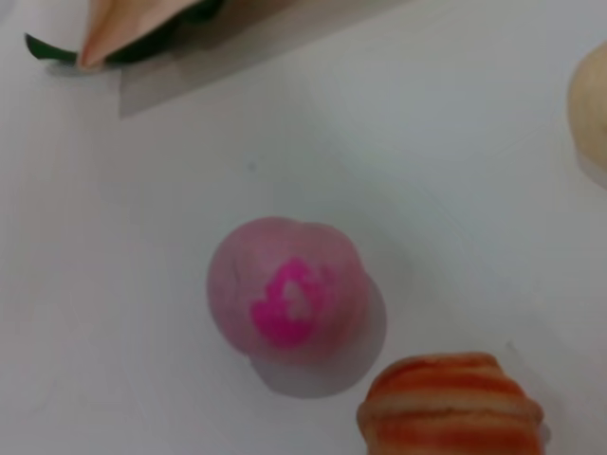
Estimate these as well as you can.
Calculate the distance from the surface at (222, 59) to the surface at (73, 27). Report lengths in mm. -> 166 millimeters.
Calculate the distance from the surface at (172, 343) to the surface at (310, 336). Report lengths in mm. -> 96 millimeters.
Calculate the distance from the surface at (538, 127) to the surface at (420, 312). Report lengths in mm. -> 104 millimeters.
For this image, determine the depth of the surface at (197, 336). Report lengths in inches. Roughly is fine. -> 11 inches.
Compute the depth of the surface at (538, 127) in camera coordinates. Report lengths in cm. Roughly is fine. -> 26 centimeters.
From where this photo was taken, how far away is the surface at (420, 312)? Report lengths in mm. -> 237 millimeters.
